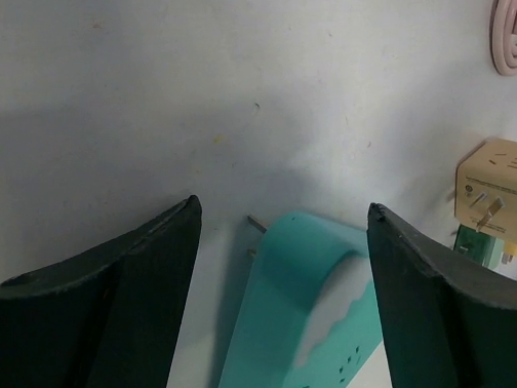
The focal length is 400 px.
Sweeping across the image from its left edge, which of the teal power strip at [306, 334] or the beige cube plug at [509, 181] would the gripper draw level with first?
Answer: the teal power strip
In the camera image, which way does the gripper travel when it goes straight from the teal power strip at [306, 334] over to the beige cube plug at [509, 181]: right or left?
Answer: right
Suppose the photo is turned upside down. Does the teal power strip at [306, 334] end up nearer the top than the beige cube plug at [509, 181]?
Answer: yes
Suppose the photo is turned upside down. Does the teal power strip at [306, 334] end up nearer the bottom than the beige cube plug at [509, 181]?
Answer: no
